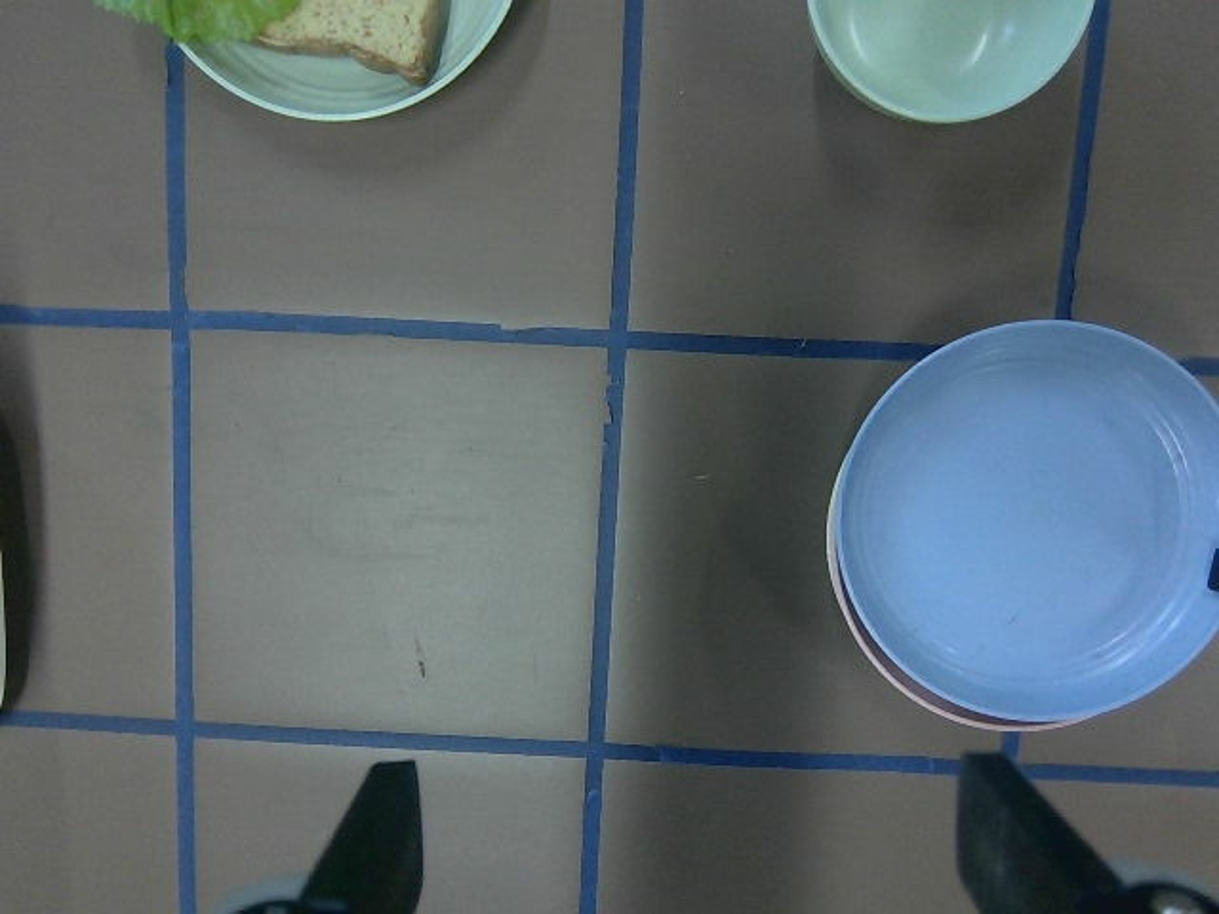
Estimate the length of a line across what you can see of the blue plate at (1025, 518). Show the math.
True size ~ 21.2 cm
Opposite edges: (1026, 322), (1026, 720)
Apparent size = 720 - 322 = 398 px
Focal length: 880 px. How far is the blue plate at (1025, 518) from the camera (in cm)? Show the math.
Depth = focal length * true size / apparent size = 880 * 21.2 / 398 = 46.9 cm
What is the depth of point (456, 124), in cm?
47.3
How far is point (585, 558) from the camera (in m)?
0.505
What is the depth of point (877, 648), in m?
0.478
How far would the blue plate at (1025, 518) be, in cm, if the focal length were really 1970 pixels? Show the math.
Depth = focal length * true size / apparent size = 1970 * 21.2 / 398 = 104.9 cm
